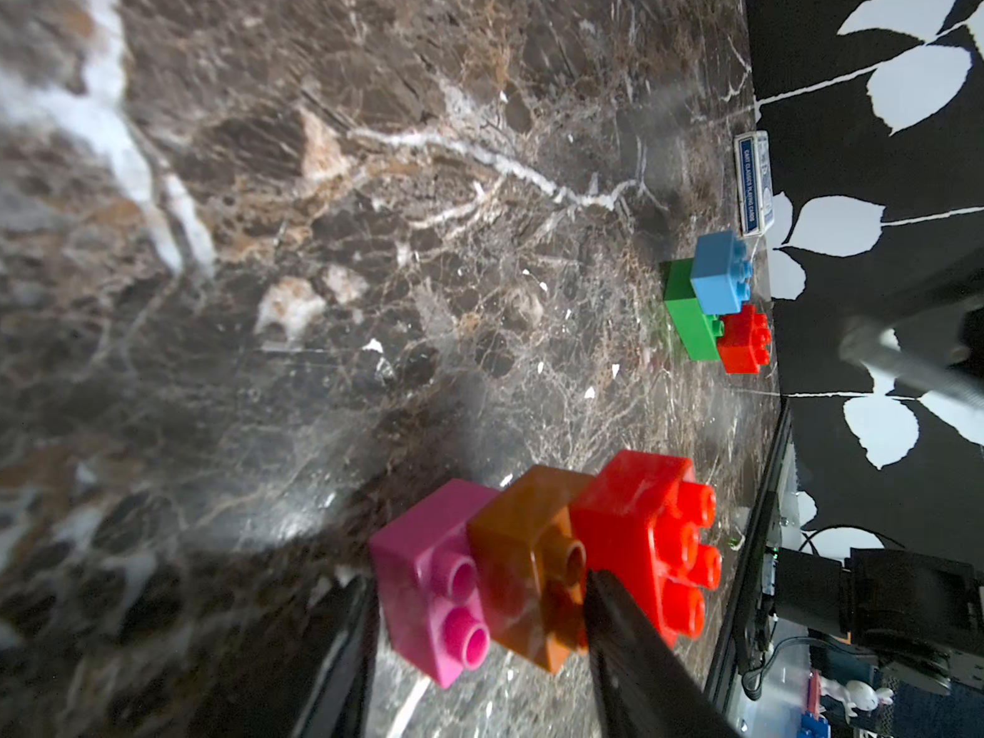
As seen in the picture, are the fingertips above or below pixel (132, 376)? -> The fingertips appear below pixel (132, 376) in the picture.
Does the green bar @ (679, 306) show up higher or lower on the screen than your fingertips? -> In the image, the green bar @ (679, 306) appears higher than the fingertips.
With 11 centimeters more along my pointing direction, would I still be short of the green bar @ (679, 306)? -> Yep
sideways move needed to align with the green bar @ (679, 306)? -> I'd say 13 centimeters right.
